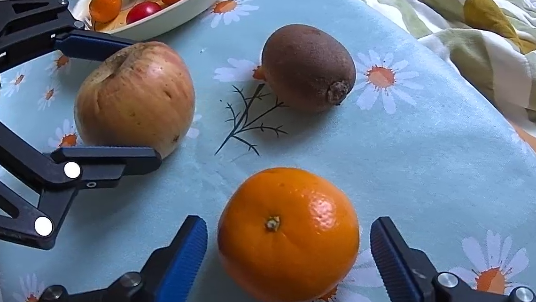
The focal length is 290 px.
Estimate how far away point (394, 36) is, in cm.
20.0
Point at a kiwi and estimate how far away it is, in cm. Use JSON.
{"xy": [310, 70], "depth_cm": 14.9}
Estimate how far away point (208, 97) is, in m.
0.187
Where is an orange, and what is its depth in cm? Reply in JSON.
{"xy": [289, 227], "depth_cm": 9.8}
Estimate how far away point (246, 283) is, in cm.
10.1
